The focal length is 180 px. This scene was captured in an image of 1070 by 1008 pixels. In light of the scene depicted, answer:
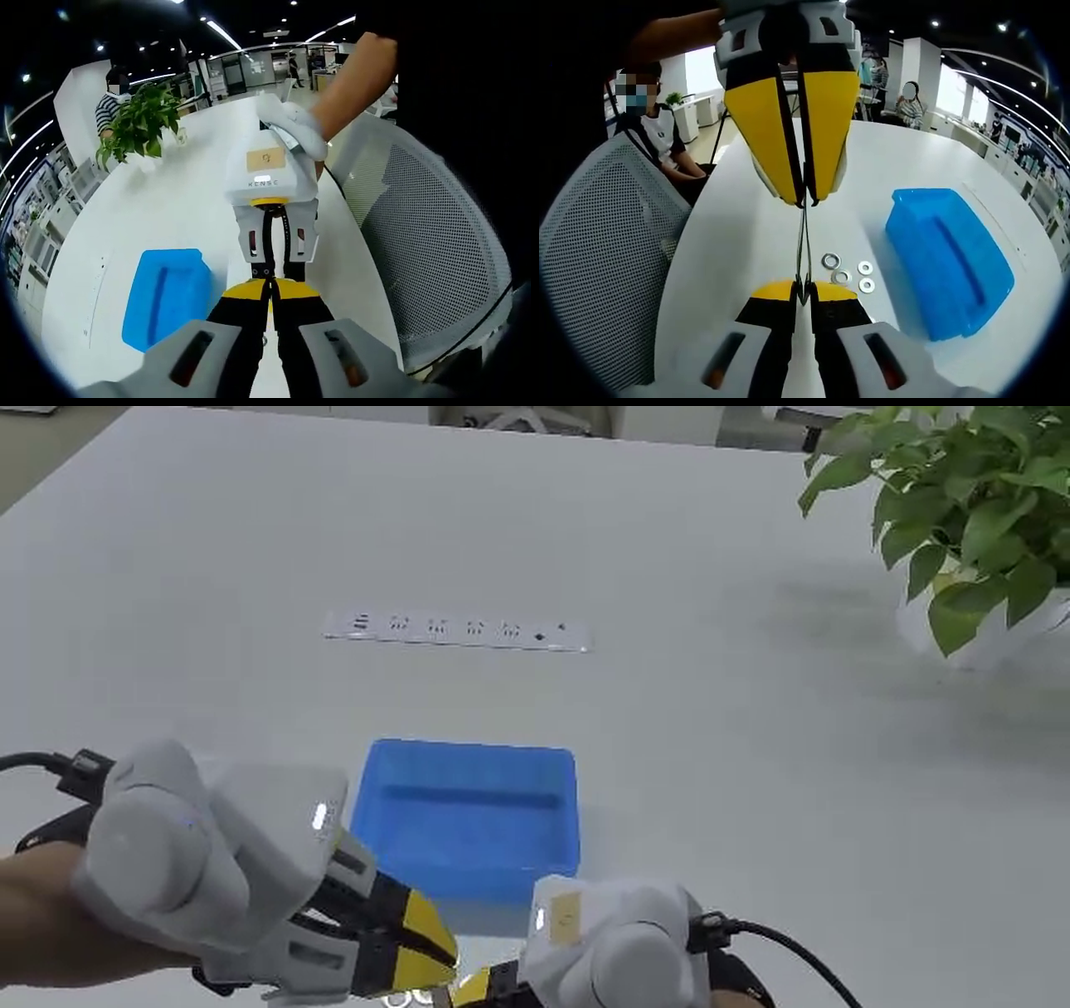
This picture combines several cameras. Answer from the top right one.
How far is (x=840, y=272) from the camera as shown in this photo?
157 mm

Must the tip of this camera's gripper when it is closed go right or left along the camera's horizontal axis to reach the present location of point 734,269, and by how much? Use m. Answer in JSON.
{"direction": "left", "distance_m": 0.074}

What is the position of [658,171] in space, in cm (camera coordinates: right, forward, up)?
(-20.3, 17.6, 4.3)

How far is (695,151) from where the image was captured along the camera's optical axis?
2169 millimetres

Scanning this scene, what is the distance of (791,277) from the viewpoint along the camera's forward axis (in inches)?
5.99

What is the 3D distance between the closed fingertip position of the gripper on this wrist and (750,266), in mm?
67

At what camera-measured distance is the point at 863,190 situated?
0.26 metres

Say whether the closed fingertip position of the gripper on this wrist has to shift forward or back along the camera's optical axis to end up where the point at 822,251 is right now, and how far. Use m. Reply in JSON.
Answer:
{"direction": "forward", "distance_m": 0.052}

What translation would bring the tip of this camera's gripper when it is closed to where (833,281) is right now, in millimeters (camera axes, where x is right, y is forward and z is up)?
(21, 23, -11)

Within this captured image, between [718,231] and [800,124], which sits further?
[800,124]

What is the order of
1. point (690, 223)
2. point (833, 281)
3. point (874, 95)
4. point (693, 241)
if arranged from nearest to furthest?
point (833, 281)
point (693, 241)
point (690, 223)
point (874, 95)

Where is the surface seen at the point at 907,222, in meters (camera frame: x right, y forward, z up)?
(0.101, 0.153, -0.020)

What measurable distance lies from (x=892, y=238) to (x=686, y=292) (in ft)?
0.75

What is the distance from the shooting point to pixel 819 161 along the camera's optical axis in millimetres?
53

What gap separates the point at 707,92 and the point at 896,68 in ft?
15.16

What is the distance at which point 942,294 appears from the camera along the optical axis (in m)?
0.09

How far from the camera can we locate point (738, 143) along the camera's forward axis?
40.7 cm

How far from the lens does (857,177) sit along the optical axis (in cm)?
29.3

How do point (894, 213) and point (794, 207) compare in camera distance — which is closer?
point (894, 213)

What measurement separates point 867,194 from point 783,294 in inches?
8.32

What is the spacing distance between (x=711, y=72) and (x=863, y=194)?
15.428ft

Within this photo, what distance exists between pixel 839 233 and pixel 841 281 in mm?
61

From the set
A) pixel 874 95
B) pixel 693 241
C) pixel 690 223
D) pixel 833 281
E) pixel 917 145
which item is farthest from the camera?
pixel 874 95

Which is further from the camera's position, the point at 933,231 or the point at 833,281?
the point at 933,231

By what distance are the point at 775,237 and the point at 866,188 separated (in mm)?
167

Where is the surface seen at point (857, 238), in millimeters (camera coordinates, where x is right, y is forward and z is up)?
(58, 190, -41)

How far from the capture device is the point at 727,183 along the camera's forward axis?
0.27 m
